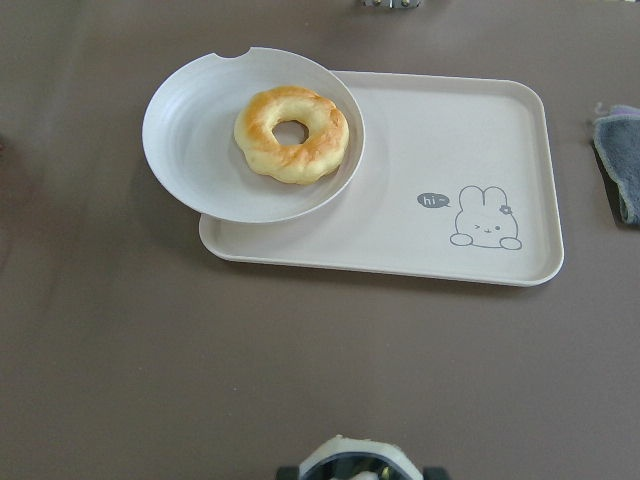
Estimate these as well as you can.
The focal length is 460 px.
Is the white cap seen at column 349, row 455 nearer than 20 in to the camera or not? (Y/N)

Y.

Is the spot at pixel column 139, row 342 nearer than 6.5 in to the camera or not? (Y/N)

N.

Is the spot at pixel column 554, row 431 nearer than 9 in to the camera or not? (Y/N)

N.

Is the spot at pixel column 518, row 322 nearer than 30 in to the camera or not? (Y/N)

Y.

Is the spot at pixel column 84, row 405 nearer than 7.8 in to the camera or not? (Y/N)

N.

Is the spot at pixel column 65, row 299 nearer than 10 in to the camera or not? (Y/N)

N.

